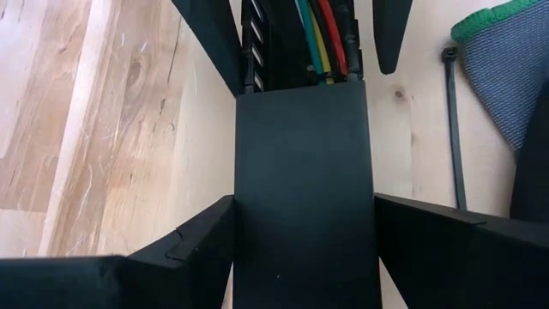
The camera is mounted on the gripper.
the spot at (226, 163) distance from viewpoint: 155 mm
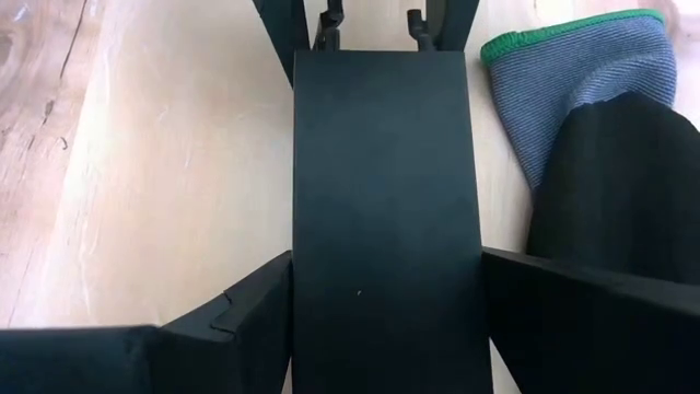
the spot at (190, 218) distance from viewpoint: 144 mm
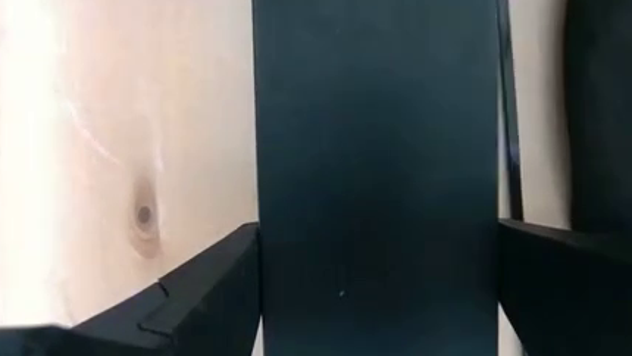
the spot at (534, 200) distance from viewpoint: 141 mm
